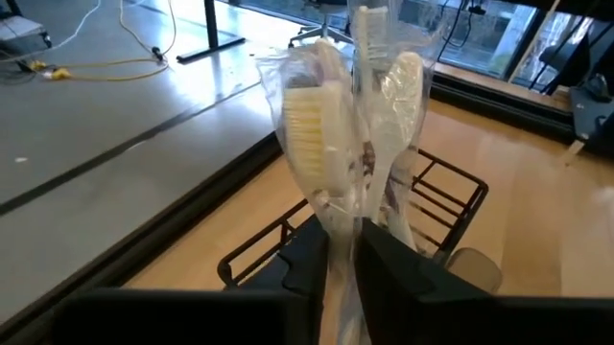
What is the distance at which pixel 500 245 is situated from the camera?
0.286m

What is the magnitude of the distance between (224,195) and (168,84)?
2.189m

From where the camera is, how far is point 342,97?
0.099 metres

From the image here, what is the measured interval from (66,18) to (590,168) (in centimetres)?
392.9

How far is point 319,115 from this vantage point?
0.321 ft

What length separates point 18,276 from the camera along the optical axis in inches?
41.93

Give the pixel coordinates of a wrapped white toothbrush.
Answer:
(311, 134)

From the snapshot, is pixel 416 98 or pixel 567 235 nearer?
pixel 416 98

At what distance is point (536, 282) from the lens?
0.854 ft

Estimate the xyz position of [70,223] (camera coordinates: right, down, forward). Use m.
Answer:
(-0.971, 0.196, 1.246)

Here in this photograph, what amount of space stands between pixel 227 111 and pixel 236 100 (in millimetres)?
155

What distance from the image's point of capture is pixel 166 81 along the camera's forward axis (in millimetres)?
2190

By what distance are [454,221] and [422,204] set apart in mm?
34

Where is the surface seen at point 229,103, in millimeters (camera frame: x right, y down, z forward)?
(-531, -475, 2053)

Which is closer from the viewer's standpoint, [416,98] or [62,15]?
[416,98]

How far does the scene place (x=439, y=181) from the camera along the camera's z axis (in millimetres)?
347

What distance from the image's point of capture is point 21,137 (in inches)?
63.17

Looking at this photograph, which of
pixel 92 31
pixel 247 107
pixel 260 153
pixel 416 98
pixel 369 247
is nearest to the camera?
pixel 369 247
